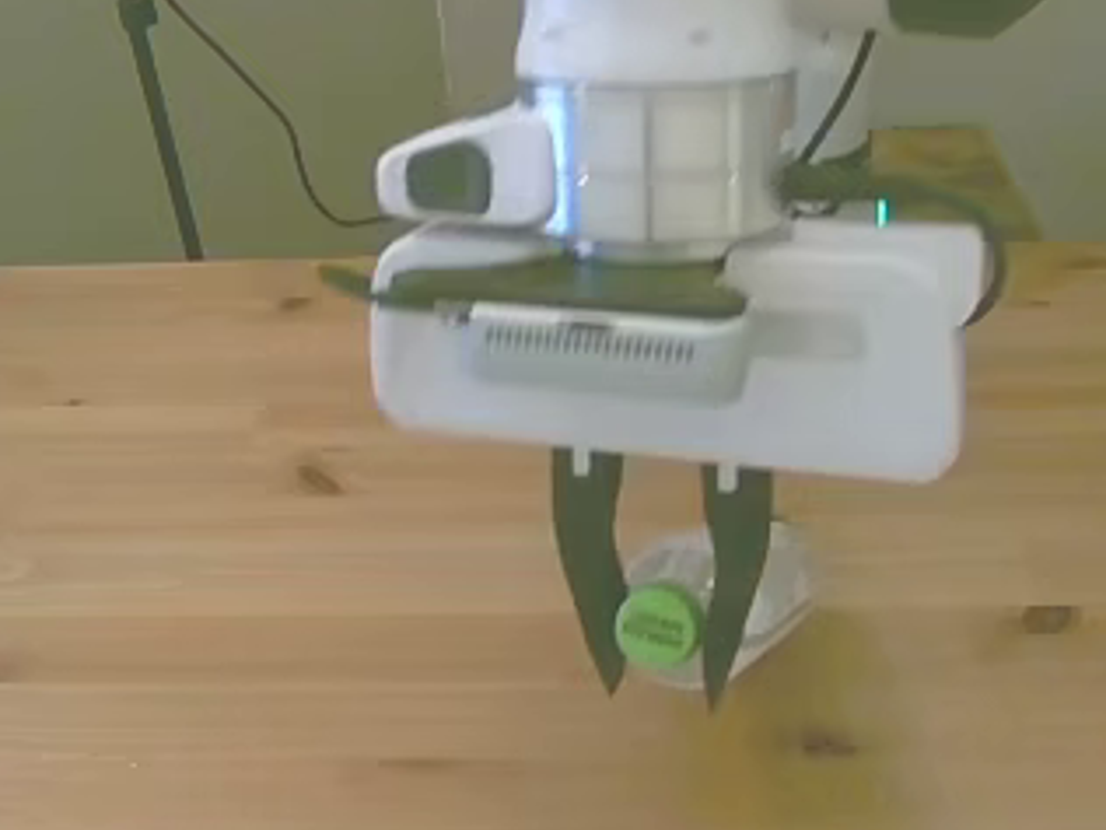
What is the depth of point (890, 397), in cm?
42.3
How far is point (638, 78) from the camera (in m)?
0.39
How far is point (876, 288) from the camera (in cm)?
41.3
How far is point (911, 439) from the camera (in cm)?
42.4
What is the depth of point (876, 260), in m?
0.41
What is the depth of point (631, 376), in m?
0.45
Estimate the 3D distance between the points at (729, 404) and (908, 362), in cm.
5.9
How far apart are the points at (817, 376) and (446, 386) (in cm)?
13.0
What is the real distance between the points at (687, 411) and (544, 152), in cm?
9.8
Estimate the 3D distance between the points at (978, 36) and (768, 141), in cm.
10.5
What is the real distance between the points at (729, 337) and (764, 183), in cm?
5.2
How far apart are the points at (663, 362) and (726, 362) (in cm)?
2.1
